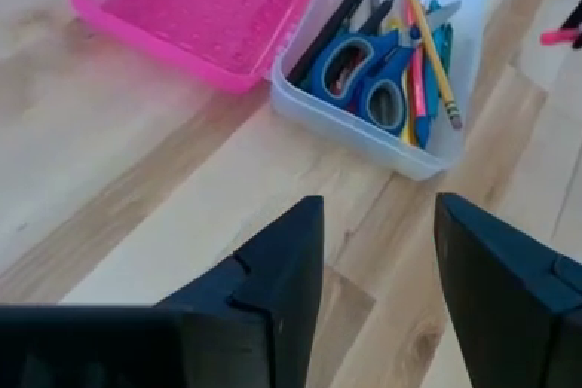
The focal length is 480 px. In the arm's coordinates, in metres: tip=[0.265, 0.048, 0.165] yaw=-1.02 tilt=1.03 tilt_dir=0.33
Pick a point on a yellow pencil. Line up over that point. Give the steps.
Yellow pencil: at (429, 49)
Where the gripper would land: (239, 368)
Offset right in the image ≈ 0.109 m
Offset up in the image ≈ 0.222 m
Image right, in the arm's axes = (cos(yaw), sin(yaw)) = (cos(-1.02), sin(-1.02)) = (0.523, -0.852)
Image up, in the arm's axes = (-sin(yaw), cos(yaw)) = (0.852, 0.523)
Move = offset right × image right + offset up × image up = 0.109 × (0.523, -0.852) + 0.222 × (0.852, 0.523) = (0.246, 0.023) m
Target = tip + move = (0.265, 0.048) + (0.246, 0.023) = (0.511, 0.071) m
Distance to move = √(0.246² + 0.023²) = 0.247 m
Lined up to begin with (within 0.02 m)? 0.247 ≥ 0.02, so no
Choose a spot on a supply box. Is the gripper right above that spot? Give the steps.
Supply box: at (446, 152)
Where the gripper would land: (239, 368)
Offset right in the image ≈ 0.113 m
Offset up in the image ≈ 0.132 m
Image right, in the arm's axes = (cos(yaw), sin(yaw)) = (cos(-1.02), sin(-1.02)) = (0.523, -0.852)
Image up, in the arm's axes = (-sin(yaw), cos(yaw)) = (0.852, 0.523)
Move = offset right × image right + offset up × image up = 0.113 × (0.523, -0.852) + 0.132 × (0.852, 0.523) = (0.172, -0.027) m
Target = tip + move = (0.265, 0.048) + (0.172, -0.027) = (0.437, 0.021) m
Distance to move = √(0.172² + (-0.027)²) = 0.174 m
Lined up (within 0.02 m)? 0.174 ≥ 0.02, so no
